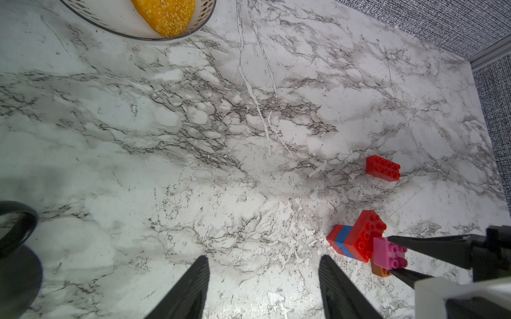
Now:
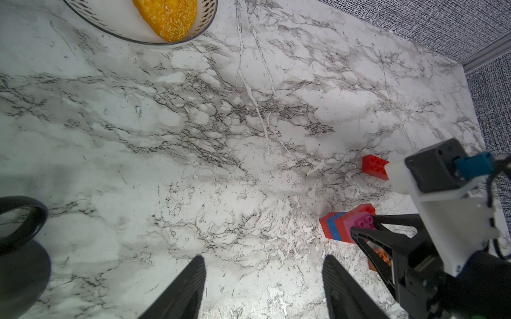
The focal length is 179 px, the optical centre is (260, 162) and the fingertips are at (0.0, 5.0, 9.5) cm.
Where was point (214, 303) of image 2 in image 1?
[213, 309]
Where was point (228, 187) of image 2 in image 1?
[228, 189]
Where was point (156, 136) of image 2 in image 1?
[153, 136]
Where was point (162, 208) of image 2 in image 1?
[159, 211]
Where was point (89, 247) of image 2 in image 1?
[83, 253]
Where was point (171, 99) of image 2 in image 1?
[168, 97]
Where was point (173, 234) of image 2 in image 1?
[170, 238]
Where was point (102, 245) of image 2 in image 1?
[96, 250]
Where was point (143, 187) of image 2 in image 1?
[139, 190]
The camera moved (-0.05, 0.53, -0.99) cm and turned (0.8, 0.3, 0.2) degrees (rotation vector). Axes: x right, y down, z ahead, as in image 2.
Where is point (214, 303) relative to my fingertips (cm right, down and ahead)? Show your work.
In image 1: (213, 309)
Lens distortion: small
With the camera's turn undone = (213, 309) rotated by (-0.8, -0.3, -0.2) degrees = (212, 314)
Disparity in y = 314 - 303 = 11 px
Pixels from centre = 314 - 162 = 152 px
Depth = (focal length × move down - pixels from centre × move ahead) / disparity = (179 × 0.53 - 152 × (-0.99)) / 11 = (94.87 - (-150.48)) / 11 = 245.35 / 11 = 22.3 cm
Right of the camera ≈ -5.8 cm
Down from the camera ≈ 16.5 cm
Offset = (right, down, depth) - fingertips = (-5.8, 16.5, 22.3) - (0.0, 5.0, 9.5) = (-5.8, 11.5, 12.8) cm
Between the fingers? no
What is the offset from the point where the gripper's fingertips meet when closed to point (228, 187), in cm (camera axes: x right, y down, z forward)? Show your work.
In image 1: (228, 189)
Lens distortion: small
With the camera's turn undone = (228, 189) rotated by (-0.8, -0.3, -0.2) degrees = (227, 192)
Disparity in y = 192 - 187 = 5 px, too small to triangulate
Depth by eye ≈ 26.4 cm
Right of the camera ≈ -4.8 cm
Down from the camera ≈ 3.5 cm
Offset = (right, down, depth) - fingertips = (-4.8, 3.5, 26.4) - (0.0, 5.0, 9.5) = (-4.8, -1.5, 16.9) cm
Between the fingers? no
